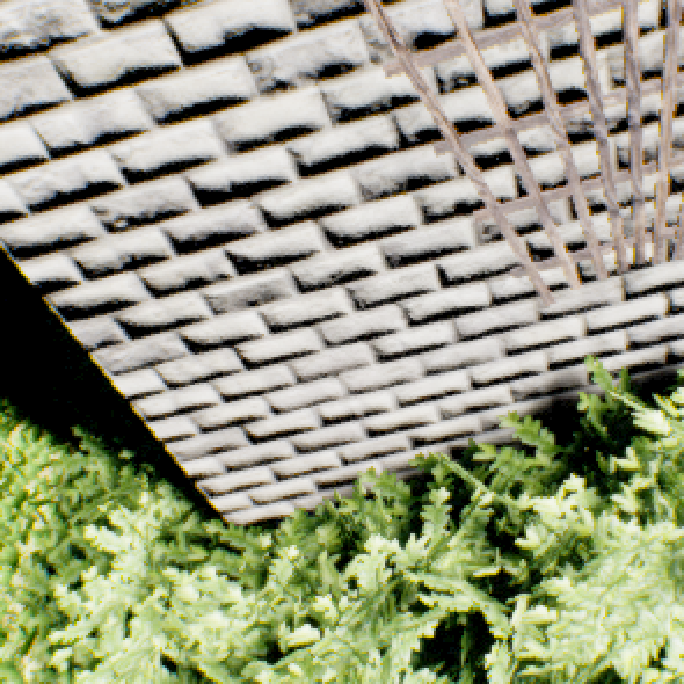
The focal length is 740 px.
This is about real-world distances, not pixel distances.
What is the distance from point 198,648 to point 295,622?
43 cm

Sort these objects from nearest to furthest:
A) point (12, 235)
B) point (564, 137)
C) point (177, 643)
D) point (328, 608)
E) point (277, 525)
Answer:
point (564, 137) → point (12, 235) → point (328, 608) → point (177, 643) → point (277, 525)

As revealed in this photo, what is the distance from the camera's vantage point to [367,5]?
151 centimetres

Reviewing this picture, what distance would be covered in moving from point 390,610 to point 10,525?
7.77ft

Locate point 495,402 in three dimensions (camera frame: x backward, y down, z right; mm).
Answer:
(-2464, 199, 523)

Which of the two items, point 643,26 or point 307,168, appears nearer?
point 643,26

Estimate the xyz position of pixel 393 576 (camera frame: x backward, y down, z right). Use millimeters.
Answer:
(-2399, 747, 175)

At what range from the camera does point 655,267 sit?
6.81 feet

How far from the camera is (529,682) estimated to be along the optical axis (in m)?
2.33

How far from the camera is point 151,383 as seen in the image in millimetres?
2322

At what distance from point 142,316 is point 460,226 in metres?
0.92

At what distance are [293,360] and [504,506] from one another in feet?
2.75

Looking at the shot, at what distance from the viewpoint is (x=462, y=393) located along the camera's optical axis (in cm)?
242

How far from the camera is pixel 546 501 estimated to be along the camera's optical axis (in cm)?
221

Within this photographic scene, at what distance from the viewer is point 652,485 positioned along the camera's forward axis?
2114mm

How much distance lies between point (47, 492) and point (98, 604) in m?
0.93

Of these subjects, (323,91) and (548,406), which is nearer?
(323,91)

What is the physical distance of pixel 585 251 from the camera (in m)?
2.00

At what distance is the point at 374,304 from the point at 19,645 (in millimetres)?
2623

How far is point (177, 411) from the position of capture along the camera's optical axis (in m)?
2.42

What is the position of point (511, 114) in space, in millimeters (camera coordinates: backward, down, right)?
(-1719, -542, 408)

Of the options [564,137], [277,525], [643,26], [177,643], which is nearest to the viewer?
[643,26]

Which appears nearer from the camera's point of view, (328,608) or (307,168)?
(307,168)
